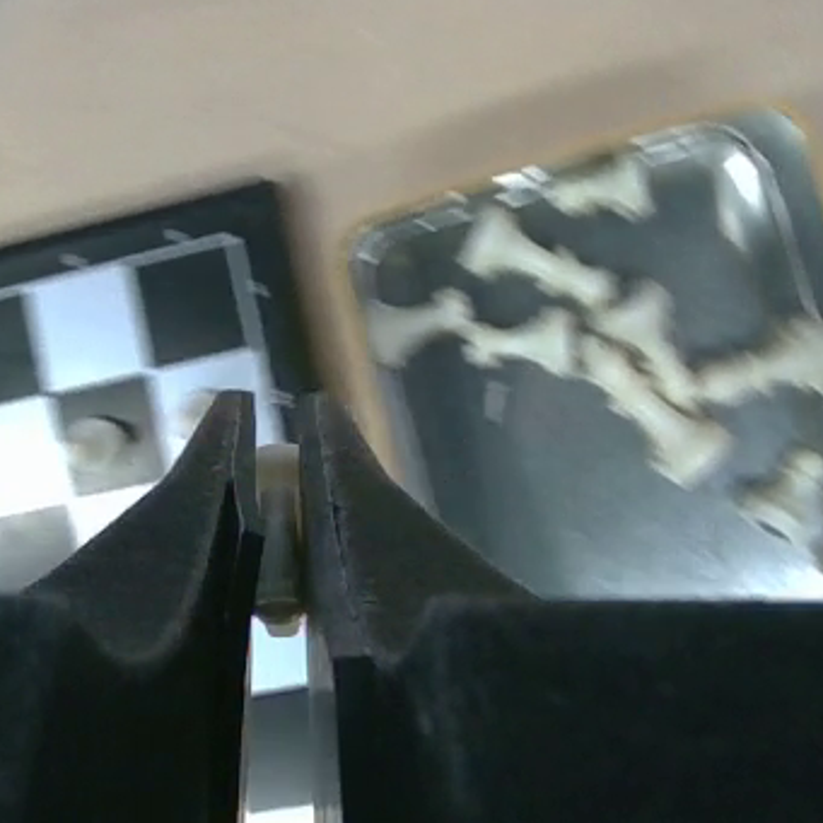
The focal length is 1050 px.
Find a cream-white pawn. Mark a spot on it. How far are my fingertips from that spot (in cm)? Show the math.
Where the fingertips would meet: pixel (278, 413), depth ≈ 15.0 cm
Cream-white pawn: pixel (500, 252), depth ≈ 29.1 cm
Forward = object depth − fingertip depth = 29.1 − 15.0 = 14.1 cm
Right of the fingertips ≈ 6.0 cm
Down from the fingertips ≈ -3.0 cm
Total distance = √(forward² + right² + down²) = √(14.1² + 6.0² + (-3.0)²) = 15.6 cm
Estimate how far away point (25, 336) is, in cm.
30.9
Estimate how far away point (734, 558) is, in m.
0.283
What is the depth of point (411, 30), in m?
0.306
